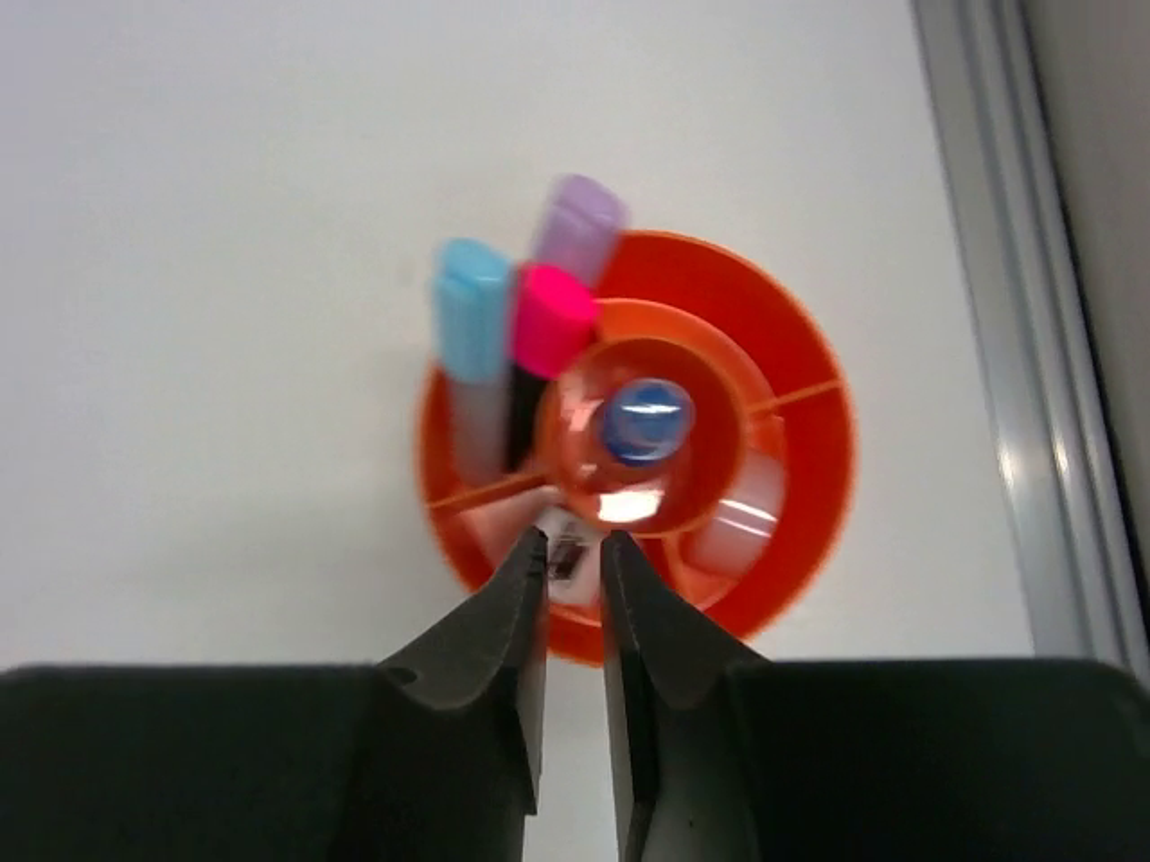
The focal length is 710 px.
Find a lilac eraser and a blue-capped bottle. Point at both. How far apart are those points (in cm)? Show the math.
Lilac eraser: at (579, 223), depth ~ 20.8 cm
Blue-capped bottle: at (645, 422), depth ~ 17.2 cm
Offset across the image ~ 6.2 cm
Depth offset = 20.8 - 17.2 = 3.6 cm
Straight-line distance = sqrt(offset across the image**2 + depth offset**2) = sqrt(6.2**2 + 3.6**2) = 7.2 cm
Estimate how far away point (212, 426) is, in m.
0.33
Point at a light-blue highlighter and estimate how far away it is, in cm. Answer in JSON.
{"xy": [471, 297], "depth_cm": 20.0}
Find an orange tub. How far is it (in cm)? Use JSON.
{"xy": [818, 385], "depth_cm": 25.3}
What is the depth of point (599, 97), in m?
0.35
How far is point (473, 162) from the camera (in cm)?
34.6
